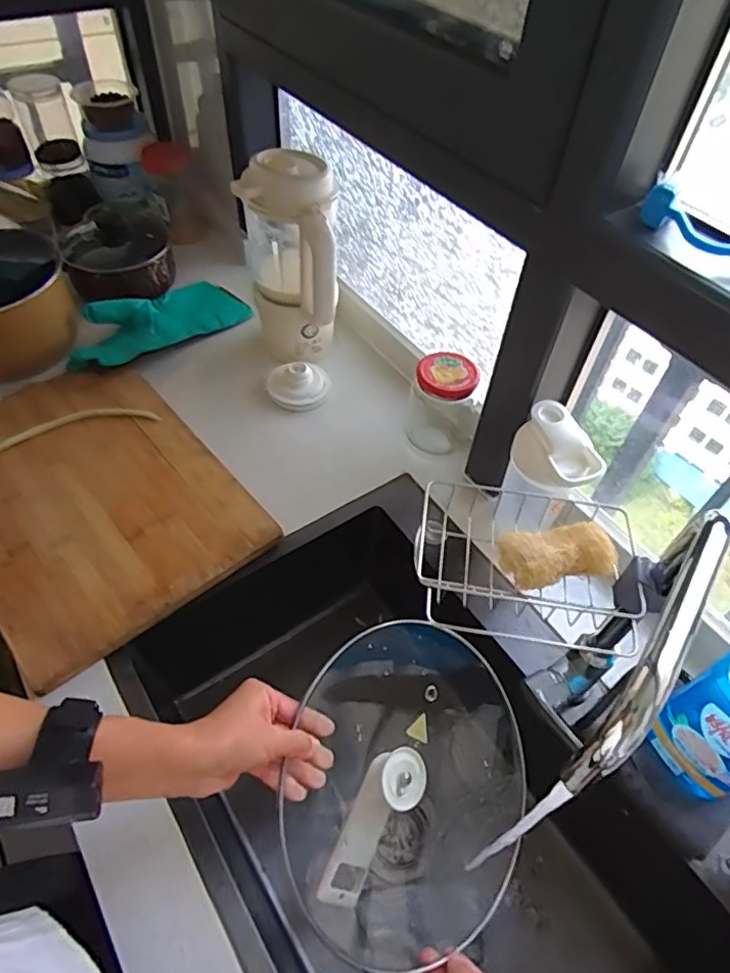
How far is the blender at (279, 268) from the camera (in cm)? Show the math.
Endpoints: (283, 148), (288, 362)
Actual size ~ 31.1 cm
Apparent size = sqrt((288 - 283)**2 + (362 - 148)**2) = 214 px
Focal length ~ 590 px
Depth = focal length * actual size / apparent size = 590 * 31.1 / 214 = 85.7 cm
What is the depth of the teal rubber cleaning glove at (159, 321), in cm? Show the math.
Endpoints: (74, 349), (253, 316)
Actual size ~ 29.9 cm
Apparent size = sqrt((253 - 74)**2 + (349 - 316)**2) = 182 px
Depth = focal length * actual size / apparent size = 590 * 29.9 / 182 = 96.9 cm
